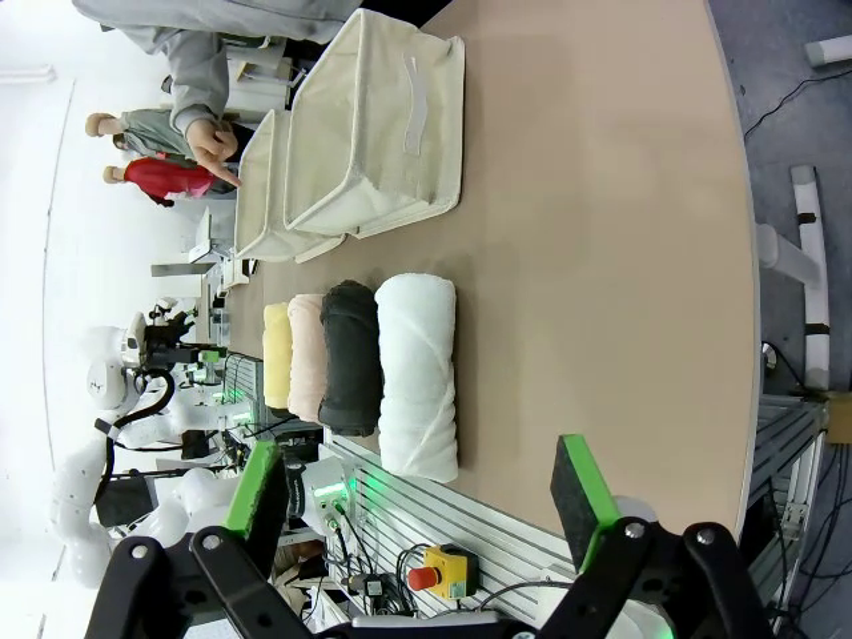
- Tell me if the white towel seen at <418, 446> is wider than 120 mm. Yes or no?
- No.
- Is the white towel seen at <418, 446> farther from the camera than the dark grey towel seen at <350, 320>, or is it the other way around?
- The dark grey towel.
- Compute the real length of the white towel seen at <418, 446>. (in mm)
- 205 mm.
